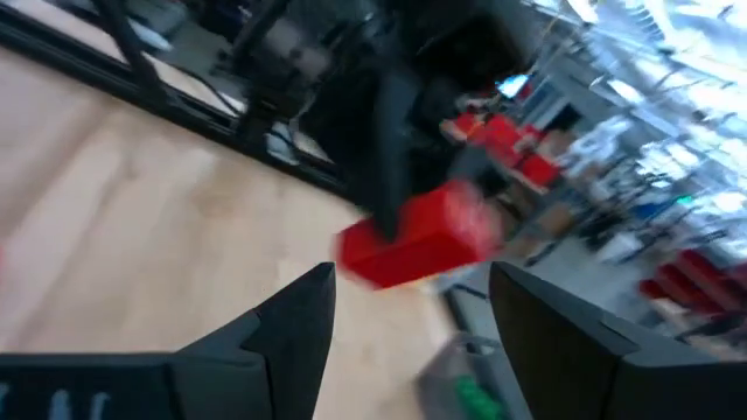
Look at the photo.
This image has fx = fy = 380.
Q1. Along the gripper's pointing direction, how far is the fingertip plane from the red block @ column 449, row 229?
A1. approximately 3cm

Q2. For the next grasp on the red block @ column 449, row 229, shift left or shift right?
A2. right

